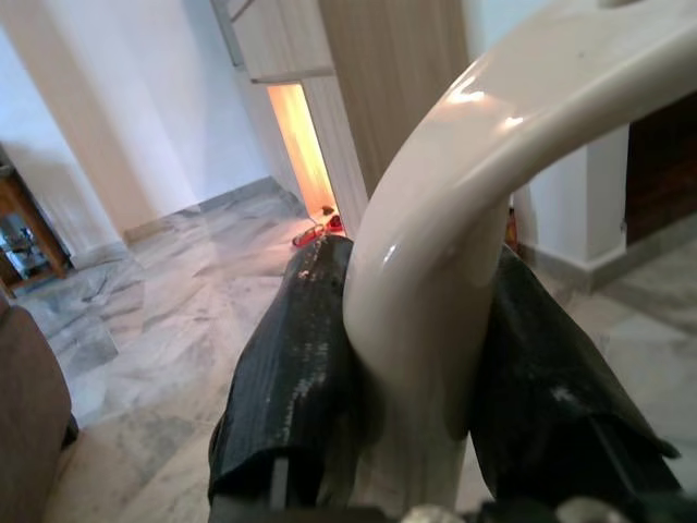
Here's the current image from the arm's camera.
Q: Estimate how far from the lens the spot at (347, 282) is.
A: 6.6 cm
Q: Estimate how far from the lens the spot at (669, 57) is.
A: 6.3 cm
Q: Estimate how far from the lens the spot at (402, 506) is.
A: 7.8 cm
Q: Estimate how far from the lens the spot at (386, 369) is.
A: 6.5 cm
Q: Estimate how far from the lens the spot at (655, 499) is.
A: 7.5 cm
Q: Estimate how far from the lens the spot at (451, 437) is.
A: 7.2 cm
